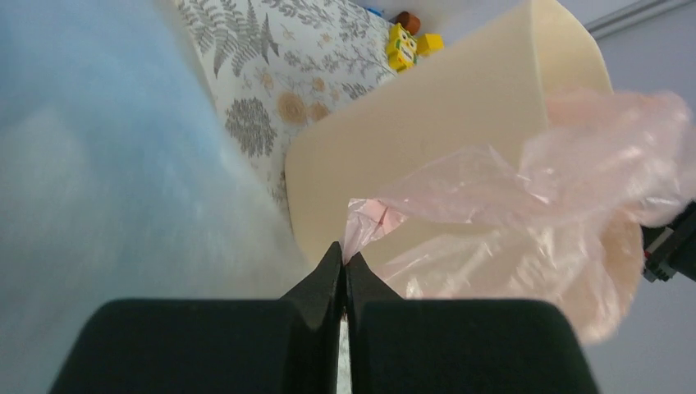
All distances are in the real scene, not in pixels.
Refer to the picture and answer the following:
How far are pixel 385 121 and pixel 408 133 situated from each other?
26 millimetres

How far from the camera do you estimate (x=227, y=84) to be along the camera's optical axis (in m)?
0.350

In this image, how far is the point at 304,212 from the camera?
0.357 metres

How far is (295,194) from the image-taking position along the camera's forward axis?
14.34 inches

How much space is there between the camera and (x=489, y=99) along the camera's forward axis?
7.85 inches

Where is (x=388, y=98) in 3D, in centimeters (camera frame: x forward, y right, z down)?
(26.6, 2.9, -7.7)

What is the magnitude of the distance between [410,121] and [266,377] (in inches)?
9.08

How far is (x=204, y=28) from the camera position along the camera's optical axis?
34.2cm

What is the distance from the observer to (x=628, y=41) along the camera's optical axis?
2.047ft

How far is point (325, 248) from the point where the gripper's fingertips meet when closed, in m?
0.193

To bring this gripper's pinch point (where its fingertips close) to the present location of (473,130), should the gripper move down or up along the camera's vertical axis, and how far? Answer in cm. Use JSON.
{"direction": "up", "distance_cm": 6.0}

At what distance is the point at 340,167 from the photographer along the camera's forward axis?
305 millimetres

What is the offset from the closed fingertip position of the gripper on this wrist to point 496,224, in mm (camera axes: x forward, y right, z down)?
(37, 80, -6)

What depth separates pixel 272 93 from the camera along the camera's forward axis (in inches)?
15.19

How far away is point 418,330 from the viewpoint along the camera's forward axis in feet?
0.106

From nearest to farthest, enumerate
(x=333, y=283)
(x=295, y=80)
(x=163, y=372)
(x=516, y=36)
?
(x=163, y=372) < (x=333, y=283) < (x=516, y=36) < (x=295, y=80)

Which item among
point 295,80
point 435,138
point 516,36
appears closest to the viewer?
point 516,36

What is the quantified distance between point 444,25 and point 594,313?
0.538 metres

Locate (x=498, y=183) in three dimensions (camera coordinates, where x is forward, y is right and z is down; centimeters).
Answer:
(18.6, 7.9, -0.9)

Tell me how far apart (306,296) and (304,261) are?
0.286 m

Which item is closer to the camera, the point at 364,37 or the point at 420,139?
the point at 420,139

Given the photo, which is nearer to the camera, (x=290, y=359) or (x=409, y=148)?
(x=290, y=359)

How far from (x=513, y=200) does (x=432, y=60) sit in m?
0.116

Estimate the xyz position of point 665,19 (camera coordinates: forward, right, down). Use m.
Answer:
(0.588, 0.530, -0.305)

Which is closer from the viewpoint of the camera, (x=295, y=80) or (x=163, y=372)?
(x=163, y=372)

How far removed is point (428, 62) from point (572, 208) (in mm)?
133

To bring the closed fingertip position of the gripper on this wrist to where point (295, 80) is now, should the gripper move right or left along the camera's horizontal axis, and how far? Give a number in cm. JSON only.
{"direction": "left", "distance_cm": 6.2}
